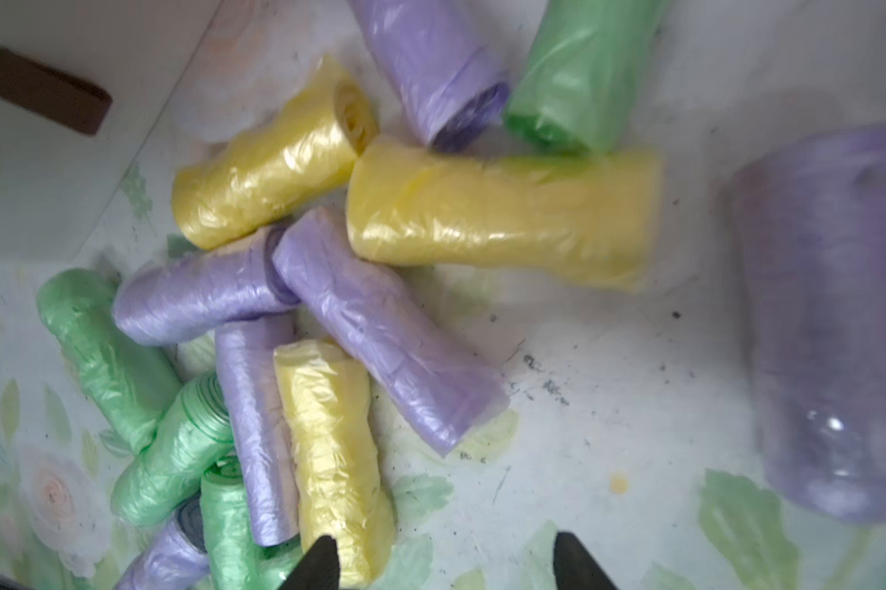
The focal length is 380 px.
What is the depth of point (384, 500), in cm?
19.0
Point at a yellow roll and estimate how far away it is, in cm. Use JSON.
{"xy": [290, 159], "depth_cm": 14.9}
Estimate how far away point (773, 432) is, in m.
0.119
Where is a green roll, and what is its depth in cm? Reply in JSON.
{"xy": [128, 378], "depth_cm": 20.9}
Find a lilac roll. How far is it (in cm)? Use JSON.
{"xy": [248, 340], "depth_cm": 17.2}
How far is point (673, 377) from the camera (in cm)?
14.4
